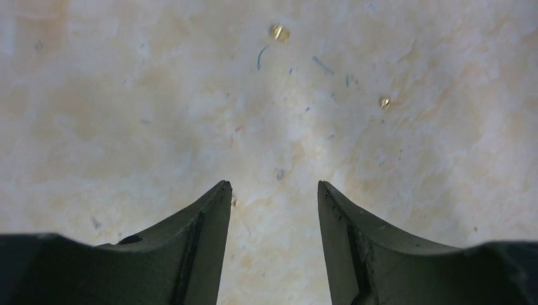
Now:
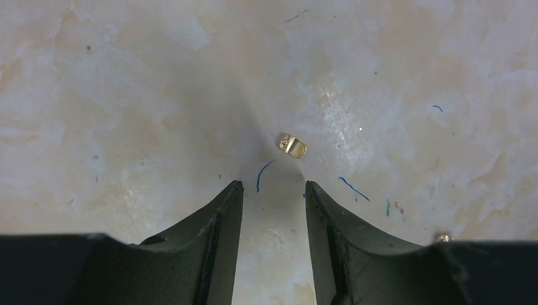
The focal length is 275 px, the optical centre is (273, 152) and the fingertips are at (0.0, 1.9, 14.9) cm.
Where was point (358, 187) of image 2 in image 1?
[326, 63]
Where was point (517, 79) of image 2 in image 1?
out of view
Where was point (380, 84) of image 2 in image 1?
out of view
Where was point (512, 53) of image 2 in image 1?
out of view
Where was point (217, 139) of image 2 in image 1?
[229, 31]
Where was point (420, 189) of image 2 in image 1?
[366, 64]
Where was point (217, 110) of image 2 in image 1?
[228, 9]
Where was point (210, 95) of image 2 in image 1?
out of view
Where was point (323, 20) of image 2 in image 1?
out of view
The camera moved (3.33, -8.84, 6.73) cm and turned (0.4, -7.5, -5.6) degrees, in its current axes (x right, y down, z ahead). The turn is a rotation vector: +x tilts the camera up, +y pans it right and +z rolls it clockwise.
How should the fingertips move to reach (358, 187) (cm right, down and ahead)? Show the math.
Match in image 1: (326, 63)
Lens distortion: small
Corrected for the turn = (326, 63) rotated by (-0.4, 7.5, 5.6) degrees = (373, 69)
Shift in y = 69 - 187 = -118 px
Pixels from centre = 69 - 152 = -83 px
Depth = (focal length × move down - pixels from centre × move ahead) / shift = (275 × (-8.84) - (-83) × 6.73) / (-118) = (-2431 - (-558.59)) / (-118) = -1872.41 / (-118) = 15.9 cm
Right of the camera = (x - centre x) × depth / focal length = (358 - 273) × 15.9 / 275 = 4.9 cm
Down from the camera = (y - centre y) × depth / focal length = (187 - 152) × 15.9 / 275 = 2.0 cm
Offset = (right, down, depth) - fingertips = (4.9, 2.0, 15.9) - (0.0, 1.9, 14.9) = (4.9, 0.1, 1.0) cm
Would the fingertips close on that exact spot? maybe
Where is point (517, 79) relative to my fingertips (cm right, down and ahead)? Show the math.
Match in image 1: out of view, so can't triangulate
Estimated depth ≈ 15.6 cm
Right of the camera ≈ 14.0 cm
Down from the camera ≈ -4.2 cm
Offset = (right, down, depth) - fingertips = (14.0, -4.2, 15.6) - (0.0, 1.9, 14.9) = (14.0, -6.1, 0.7) cm
Would the fingertips close on that exact spot? no
